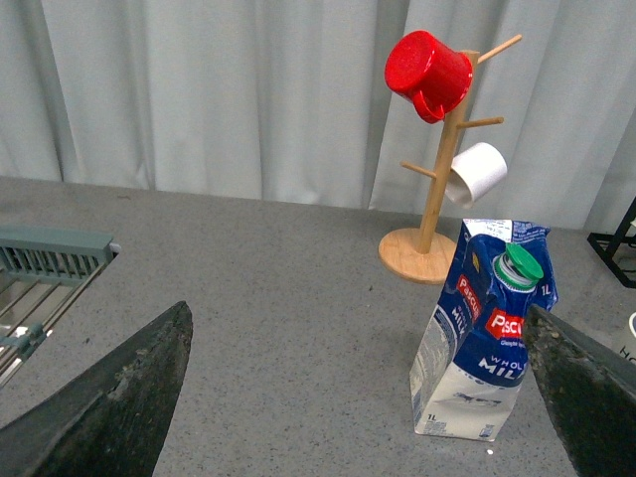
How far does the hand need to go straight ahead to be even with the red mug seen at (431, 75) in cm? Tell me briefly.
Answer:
Around 35.9 cm to go.
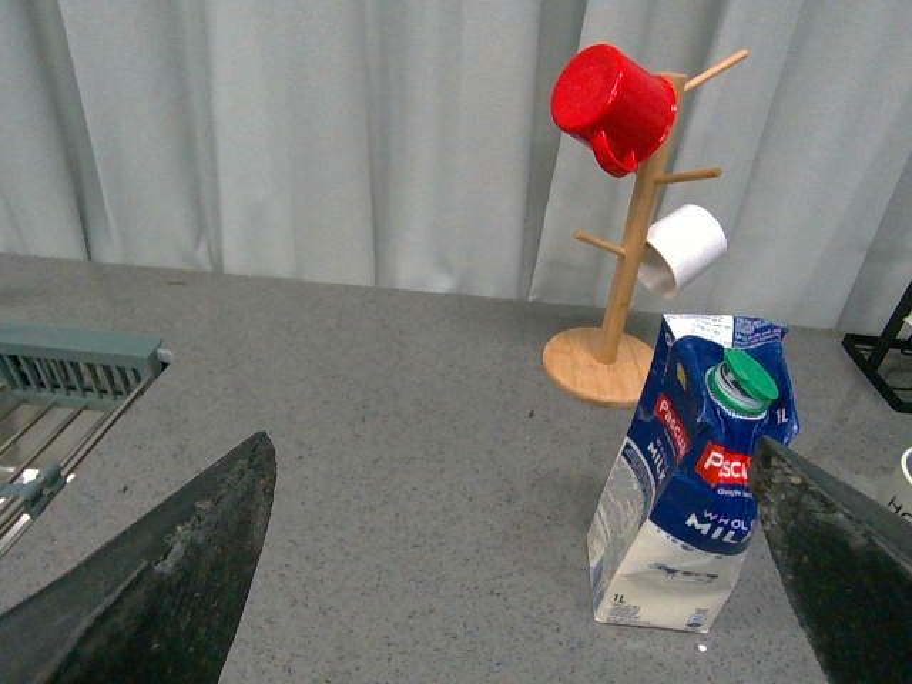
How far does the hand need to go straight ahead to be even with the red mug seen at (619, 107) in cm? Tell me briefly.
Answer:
Around 35.8 cm to go.
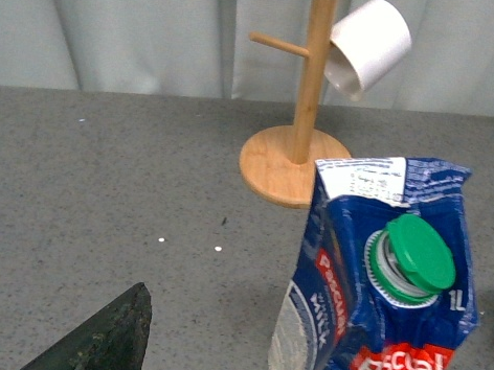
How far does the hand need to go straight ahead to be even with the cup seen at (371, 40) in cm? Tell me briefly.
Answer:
Around 32.3 cm to go.
